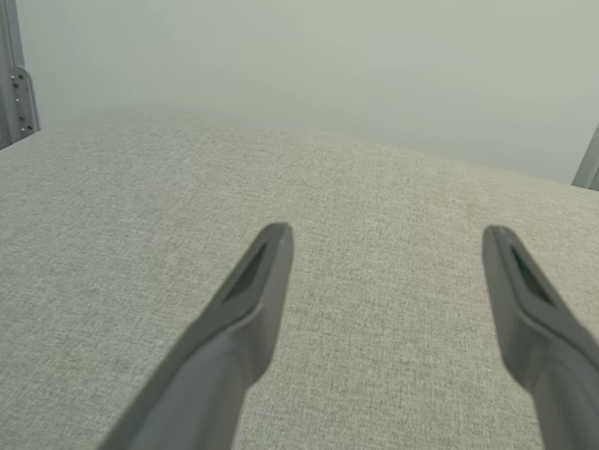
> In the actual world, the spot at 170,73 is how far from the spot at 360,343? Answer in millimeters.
703 mm
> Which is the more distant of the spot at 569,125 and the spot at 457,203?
The spot at 569,125
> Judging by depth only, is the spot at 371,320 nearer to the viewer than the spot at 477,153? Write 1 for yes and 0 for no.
1
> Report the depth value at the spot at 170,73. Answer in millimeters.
825 mm
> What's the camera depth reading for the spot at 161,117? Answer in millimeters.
488 mm
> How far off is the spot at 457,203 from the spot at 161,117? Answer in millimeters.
299 mm
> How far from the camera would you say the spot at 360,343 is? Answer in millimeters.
247 mm
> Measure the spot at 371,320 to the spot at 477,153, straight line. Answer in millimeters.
583 mm
